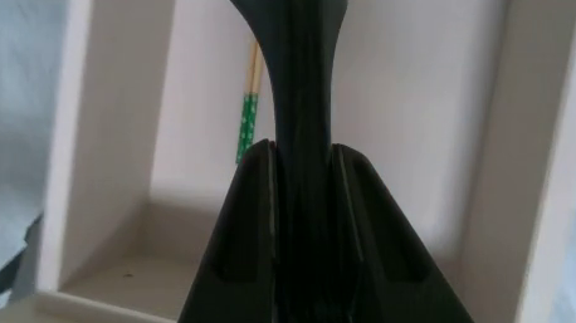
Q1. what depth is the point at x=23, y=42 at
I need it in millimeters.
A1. It's roughly 889 mm from the lens.

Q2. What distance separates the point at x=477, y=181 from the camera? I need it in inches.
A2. Looks like 15.7 in.

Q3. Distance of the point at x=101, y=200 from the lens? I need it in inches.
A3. 13.8 in.

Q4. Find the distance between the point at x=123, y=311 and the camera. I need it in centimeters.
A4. Looks like 32.0 cm.

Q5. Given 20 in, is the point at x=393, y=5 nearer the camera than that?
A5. Yep

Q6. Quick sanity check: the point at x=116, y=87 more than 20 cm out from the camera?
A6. Yep

